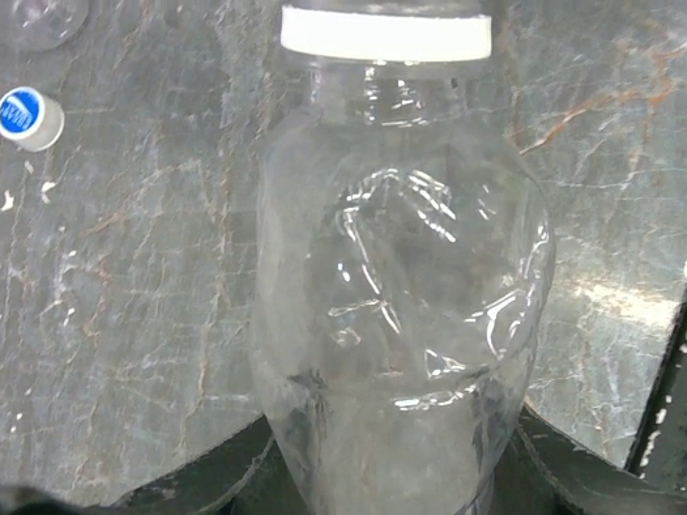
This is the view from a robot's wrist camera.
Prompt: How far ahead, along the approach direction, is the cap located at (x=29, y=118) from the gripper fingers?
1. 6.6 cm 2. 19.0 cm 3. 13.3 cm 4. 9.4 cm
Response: 2

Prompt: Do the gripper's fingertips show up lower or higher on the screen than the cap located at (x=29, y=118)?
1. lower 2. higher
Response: 1

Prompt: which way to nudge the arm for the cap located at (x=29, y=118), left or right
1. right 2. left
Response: 2

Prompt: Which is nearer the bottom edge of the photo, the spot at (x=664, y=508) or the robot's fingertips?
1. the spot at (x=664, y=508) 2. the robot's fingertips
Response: 1

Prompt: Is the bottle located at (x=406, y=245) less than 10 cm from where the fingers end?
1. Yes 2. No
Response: 1

